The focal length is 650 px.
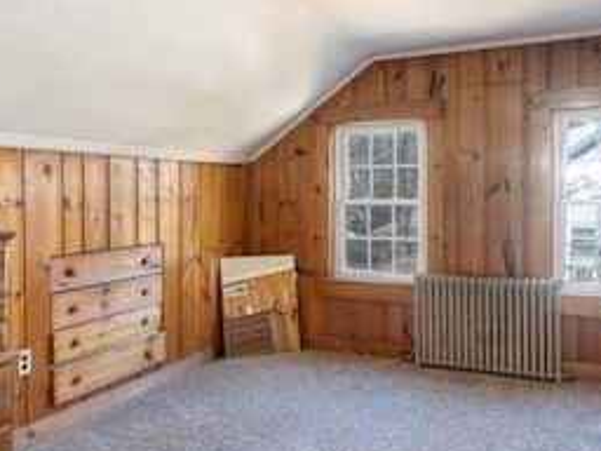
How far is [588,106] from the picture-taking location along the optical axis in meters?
4.13

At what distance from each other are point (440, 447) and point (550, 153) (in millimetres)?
2102

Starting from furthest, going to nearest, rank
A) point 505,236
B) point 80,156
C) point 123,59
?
point 505,236 > point 80,156 > point 123,59

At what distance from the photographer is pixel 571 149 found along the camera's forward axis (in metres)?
4.26

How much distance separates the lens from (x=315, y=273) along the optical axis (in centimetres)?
499

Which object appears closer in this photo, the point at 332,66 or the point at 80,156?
the point at 80,156

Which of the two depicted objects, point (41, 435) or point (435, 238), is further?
point (435, 238)

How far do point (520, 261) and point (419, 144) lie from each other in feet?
3.49

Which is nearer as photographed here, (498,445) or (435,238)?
(498,445)

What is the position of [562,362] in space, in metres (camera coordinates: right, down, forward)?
(1.69, 0.87, 4.27)

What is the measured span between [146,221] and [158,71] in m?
1.17

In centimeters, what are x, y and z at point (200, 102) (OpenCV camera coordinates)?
(-59, -74, 385)

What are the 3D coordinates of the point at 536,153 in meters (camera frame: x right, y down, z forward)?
(1.55, -0.48, 4.27)

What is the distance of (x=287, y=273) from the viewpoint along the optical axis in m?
4.99

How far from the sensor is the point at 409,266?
4791mm

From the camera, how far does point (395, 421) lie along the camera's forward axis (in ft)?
11.5

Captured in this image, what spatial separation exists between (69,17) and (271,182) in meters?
2.71

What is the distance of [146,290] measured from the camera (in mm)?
4106

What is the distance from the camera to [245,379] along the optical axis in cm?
427

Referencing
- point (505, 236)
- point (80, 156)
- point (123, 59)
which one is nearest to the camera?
point (123, 59)

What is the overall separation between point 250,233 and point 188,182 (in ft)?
2.77

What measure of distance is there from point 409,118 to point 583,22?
127 cm

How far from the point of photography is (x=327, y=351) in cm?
496
